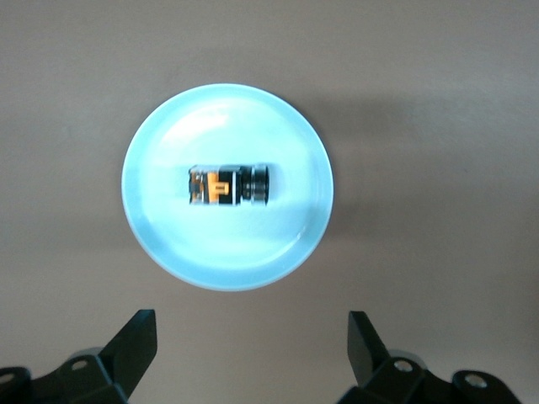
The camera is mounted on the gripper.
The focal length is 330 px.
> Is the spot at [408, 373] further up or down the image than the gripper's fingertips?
The spot at [408, 373] is further down in the image.
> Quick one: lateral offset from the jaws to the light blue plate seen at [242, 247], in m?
Just about 0.019 m to the left.
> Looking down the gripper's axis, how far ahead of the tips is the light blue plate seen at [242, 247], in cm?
Something like 15.5 cm.
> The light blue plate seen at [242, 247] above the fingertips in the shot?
Yes.
